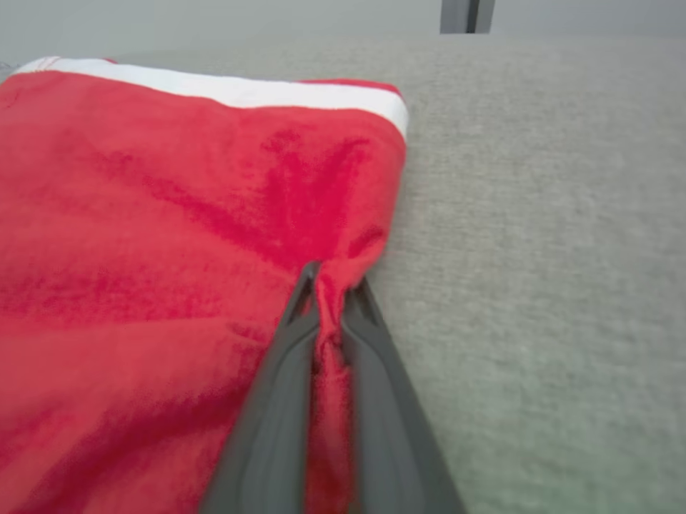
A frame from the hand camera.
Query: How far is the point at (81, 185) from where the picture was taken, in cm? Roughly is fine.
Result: Approximately 11 centimeters.
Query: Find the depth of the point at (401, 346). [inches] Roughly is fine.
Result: Approximately 3 inches.
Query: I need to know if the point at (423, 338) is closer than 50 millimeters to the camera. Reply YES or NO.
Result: NO.
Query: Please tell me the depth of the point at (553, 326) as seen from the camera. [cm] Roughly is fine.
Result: Approximately 8 centimeters.
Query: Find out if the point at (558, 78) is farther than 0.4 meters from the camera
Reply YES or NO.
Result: NO.
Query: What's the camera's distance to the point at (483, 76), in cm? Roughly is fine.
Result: Approximately 16 centimeters.
